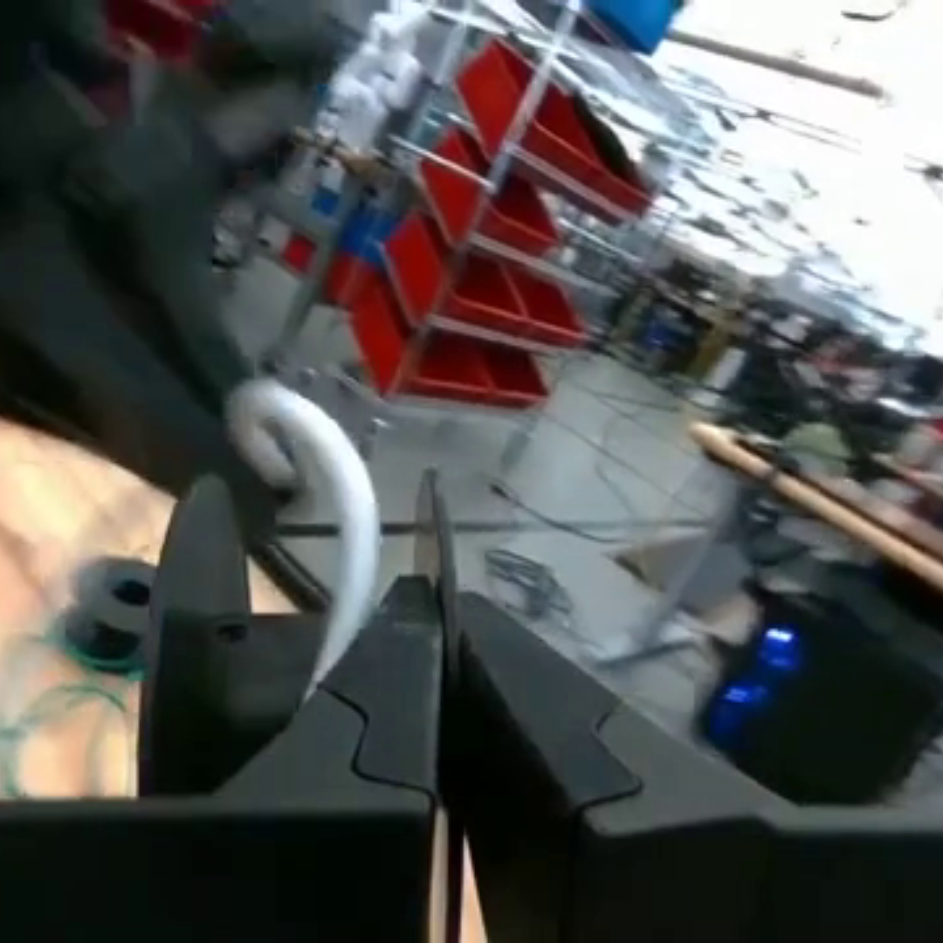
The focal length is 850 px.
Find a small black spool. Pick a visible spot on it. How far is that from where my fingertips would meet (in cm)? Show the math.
Where the fingertips would meet: at (444, 620), depth ≈ 10.9 cm
Small black spool: at (106, 619), depth ≈ 46.9 cm
Forward = object depth - fingertip depth = 46.9 - 10.9 = 36.0 cm
Right of the fingertips ≈ -15.3 cm
Down from the fingertips ≈ 6.1 cm
Straight-line distance = √(forward² + right² + down²) = √(36.0² + (-15.3)² + 6.1²) = 39.6 cm
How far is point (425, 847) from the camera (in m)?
0.035
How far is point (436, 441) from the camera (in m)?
3.844
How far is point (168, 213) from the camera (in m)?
0.172
